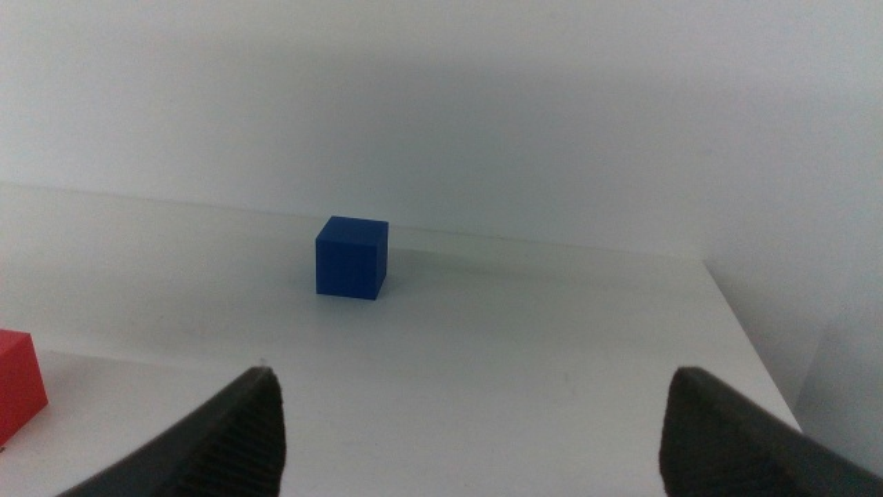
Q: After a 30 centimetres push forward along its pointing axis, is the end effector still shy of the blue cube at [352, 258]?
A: yes
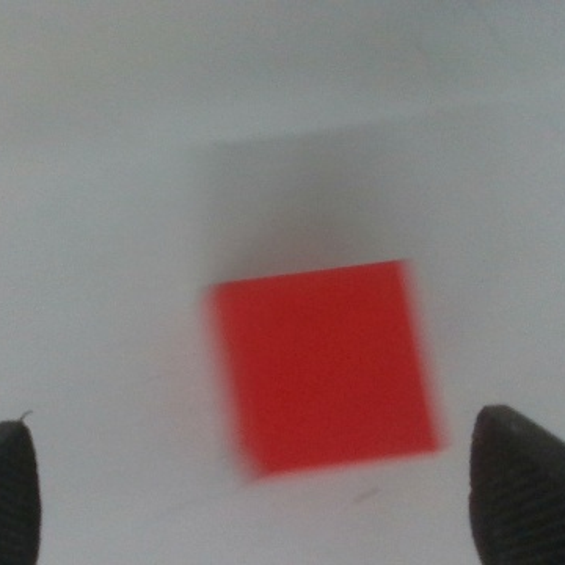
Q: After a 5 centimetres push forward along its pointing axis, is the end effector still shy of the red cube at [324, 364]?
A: yes
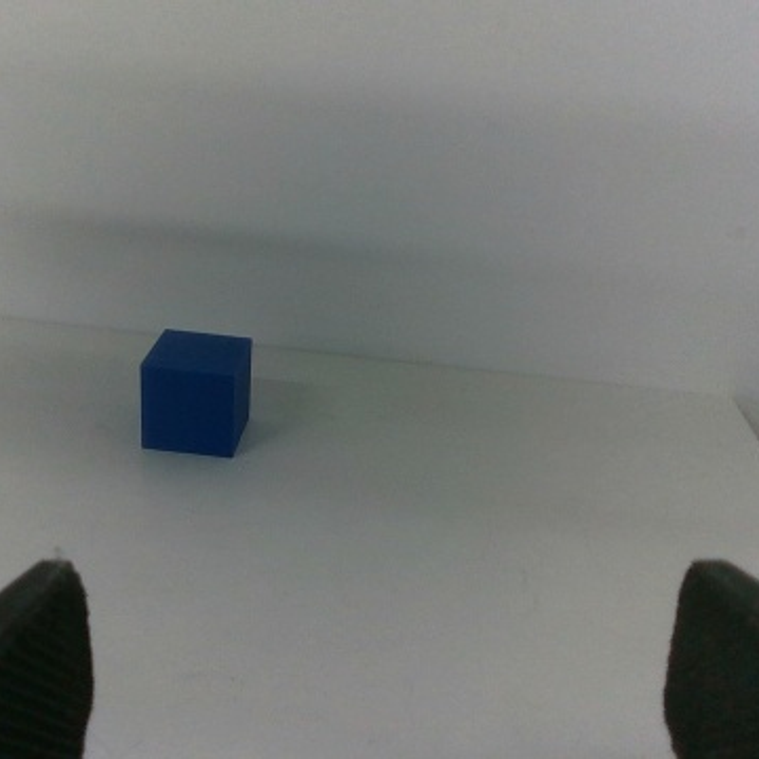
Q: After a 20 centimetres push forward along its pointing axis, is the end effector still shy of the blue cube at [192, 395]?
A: yes
